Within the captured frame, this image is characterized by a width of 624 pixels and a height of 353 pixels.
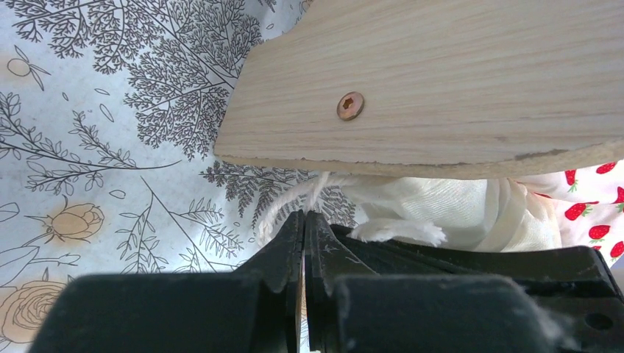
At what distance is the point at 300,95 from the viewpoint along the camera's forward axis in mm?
149

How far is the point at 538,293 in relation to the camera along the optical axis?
0.425ft

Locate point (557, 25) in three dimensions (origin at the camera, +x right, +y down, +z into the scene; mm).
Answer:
(62, -39, 80)

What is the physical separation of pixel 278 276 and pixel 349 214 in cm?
21.6

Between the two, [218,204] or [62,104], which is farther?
[218,204]

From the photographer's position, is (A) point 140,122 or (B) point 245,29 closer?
(A) point 140,122

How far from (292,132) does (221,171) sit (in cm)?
7.0

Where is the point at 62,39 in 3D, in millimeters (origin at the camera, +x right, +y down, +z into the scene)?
(-108, -60, 134)

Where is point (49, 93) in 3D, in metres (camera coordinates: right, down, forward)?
(-0.112, -0.037, 0.133)

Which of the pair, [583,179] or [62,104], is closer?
[62,104]

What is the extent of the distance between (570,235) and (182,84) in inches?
12.09

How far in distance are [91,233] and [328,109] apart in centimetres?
12.4

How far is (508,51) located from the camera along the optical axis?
8.7cm

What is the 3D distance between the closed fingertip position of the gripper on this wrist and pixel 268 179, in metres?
0.078

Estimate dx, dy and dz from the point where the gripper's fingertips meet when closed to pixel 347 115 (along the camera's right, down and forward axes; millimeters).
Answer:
(15, -43, -29)

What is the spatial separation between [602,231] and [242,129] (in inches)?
11.66

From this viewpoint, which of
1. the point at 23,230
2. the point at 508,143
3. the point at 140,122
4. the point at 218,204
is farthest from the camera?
the point at 218,204

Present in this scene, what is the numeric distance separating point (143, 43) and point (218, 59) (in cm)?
4.1

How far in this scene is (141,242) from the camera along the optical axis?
163mm

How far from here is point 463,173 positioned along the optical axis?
0.298 feet

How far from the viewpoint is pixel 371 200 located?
162 millimetres

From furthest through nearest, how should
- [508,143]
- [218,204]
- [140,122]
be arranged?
1. [218,204]
2. [140,122]
3. [508,143]

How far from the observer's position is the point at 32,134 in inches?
5.10

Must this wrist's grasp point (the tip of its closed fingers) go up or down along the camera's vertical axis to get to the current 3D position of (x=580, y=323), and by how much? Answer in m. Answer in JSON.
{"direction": "down", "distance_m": 0.033}

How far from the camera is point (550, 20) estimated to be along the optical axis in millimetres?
81

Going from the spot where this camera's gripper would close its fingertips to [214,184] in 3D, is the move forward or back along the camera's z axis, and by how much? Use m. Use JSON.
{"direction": "forward", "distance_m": 0.041}

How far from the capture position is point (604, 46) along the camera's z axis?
0.071 metres
